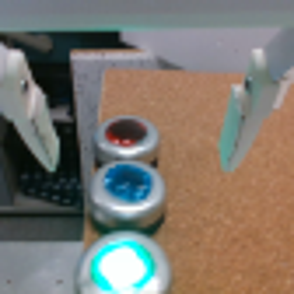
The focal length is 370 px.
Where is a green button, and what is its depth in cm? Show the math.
Position in the image: (124, 267)
Opposite edges: (82, 262), (166, 262)
Span in the image = 166 - 82 = 84 px
Real span ≈ 6.0 cm
Distance = focal length × real span / span in the image = 370 × 6.0 / 84 = 26.4 cm
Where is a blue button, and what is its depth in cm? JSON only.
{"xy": [127, 187], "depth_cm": 31.4}
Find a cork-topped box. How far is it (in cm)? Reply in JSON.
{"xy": [201, 211], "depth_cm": 35.3}
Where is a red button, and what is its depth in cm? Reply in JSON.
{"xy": [124, 134], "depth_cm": 37.2}
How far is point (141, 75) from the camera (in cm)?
55.2
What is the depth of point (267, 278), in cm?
30.2
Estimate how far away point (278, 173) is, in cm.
39.9
